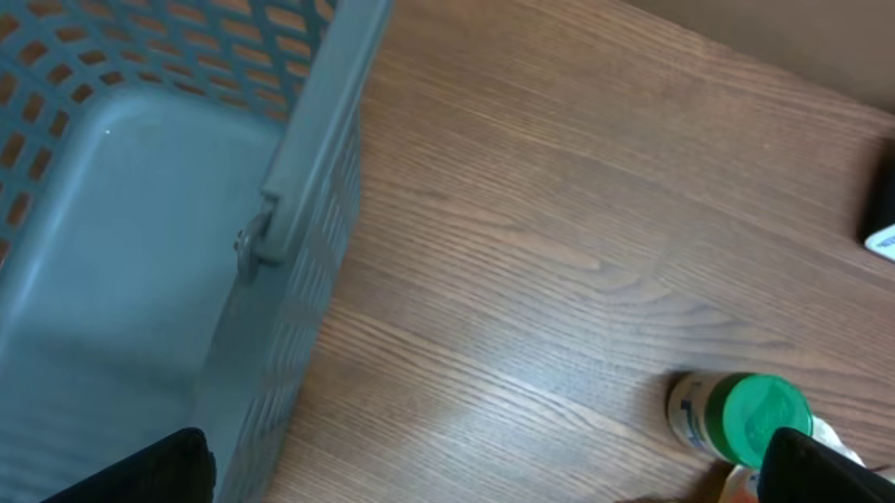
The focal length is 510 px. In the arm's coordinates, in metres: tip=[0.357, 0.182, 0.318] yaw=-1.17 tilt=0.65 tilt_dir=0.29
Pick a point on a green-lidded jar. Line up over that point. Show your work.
Green-lidded jar: at (729, 410)
Where the gripper would land: (425, 395)
Offset right in the picture ≈ 0.207 m
Offset up in the picture ≈ -0.005 m
Picture right, in the arm's axes = (cos(yaw), sin(yaw)) = (cos(-1.17), sin(-1.17)) = (0.390, -0.921)
Picture up, in the arm's axes = (-sin(yaw), cos(yaw)) = (0.921, 0.390)
Move = offset right × picture right + offset up × picture up = 0.207 × (0.390, -0.921) + (-0.005) × (0.921, 0.390) = (0.076, -0.193) m
Target = tip + move = (0.357, 0.182) + (0.076, -0.193) = (0.433, -0.011) m
Distance to move = √(0.076² + (-0.193)²) = 0.207 m
Lined up before the move (within 0.02 m)? 0.207 ≥ 0.02, so no
